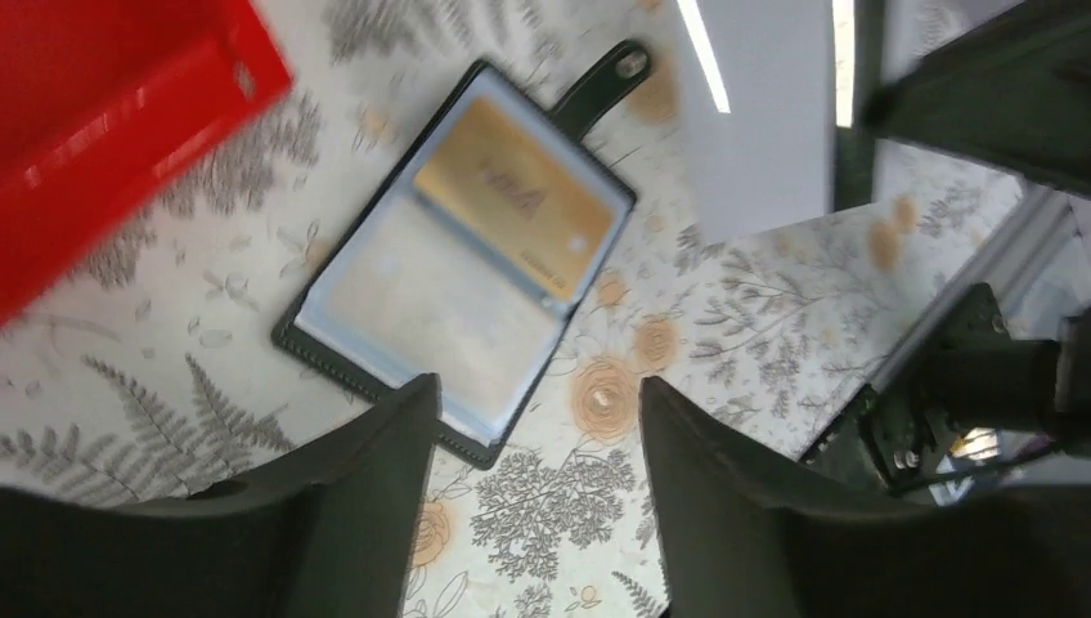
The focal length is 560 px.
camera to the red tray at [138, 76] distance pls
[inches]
roughly 6.2 in
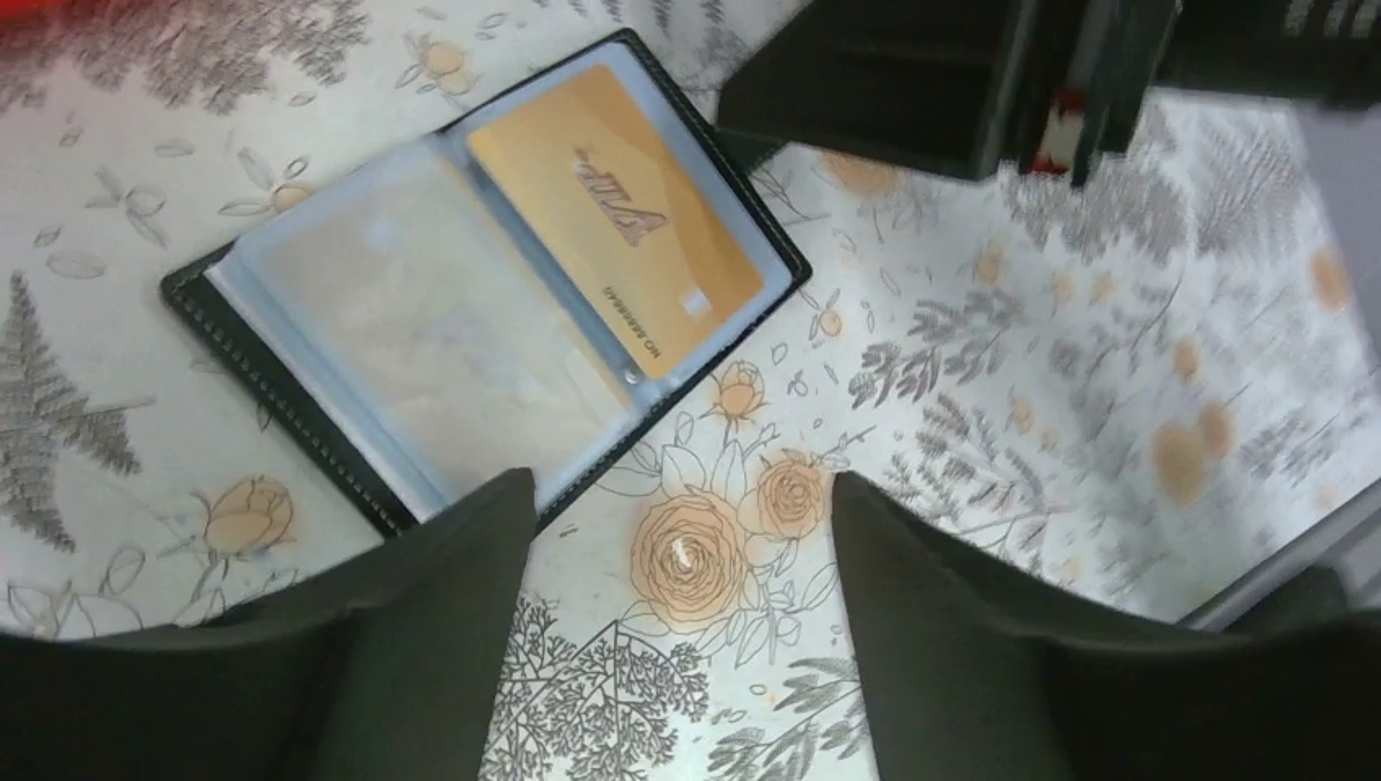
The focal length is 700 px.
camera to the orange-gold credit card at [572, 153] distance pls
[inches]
roughly 8.0 in
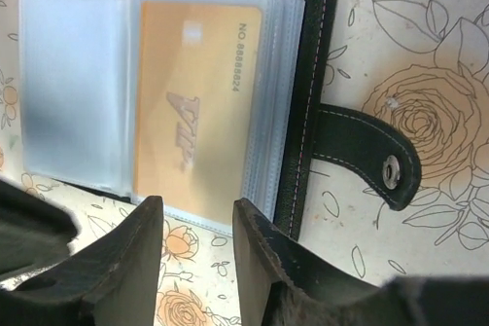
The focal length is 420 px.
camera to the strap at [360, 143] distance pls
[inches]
roughly 6.0 in
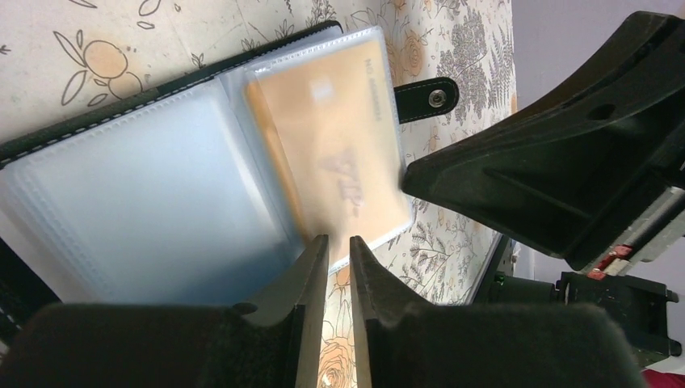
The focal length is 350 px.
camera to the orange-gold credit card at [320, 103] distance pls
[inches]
roughly 5.2 in
